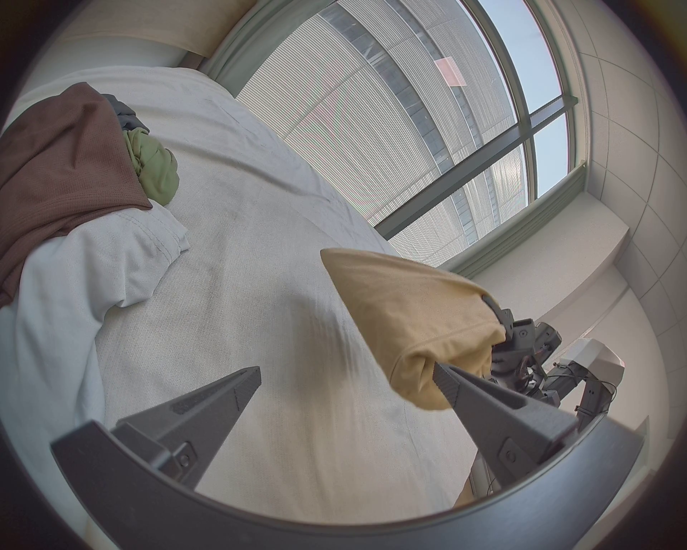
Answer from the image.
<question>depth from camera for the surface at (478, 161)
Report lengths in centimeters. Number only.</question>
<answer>105.7</answer>
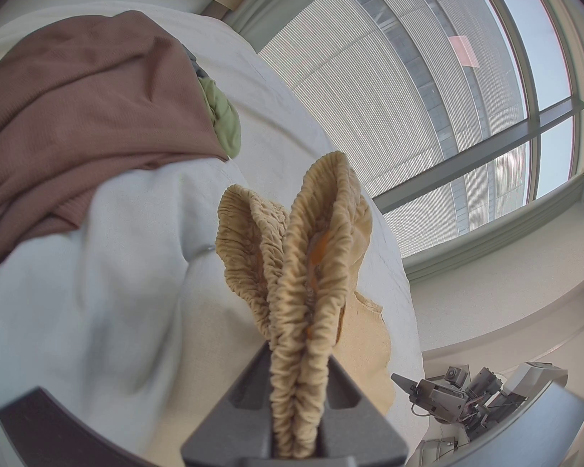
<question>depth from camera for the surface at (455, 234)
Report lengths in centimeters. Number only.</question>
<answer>151.3</answer>
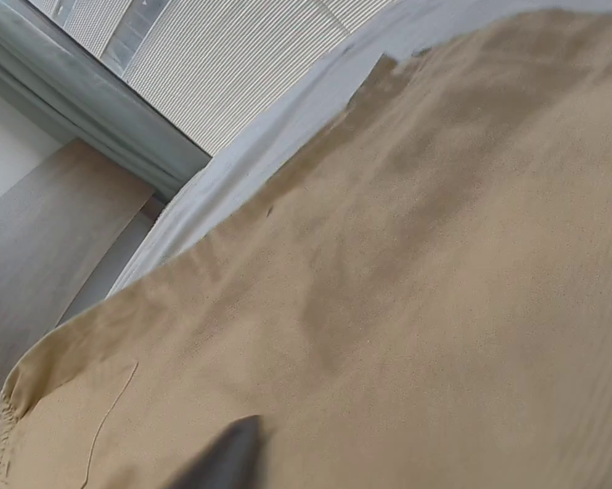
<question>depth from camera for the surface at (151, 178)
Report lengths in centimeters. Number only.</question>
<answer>115.1</answer>
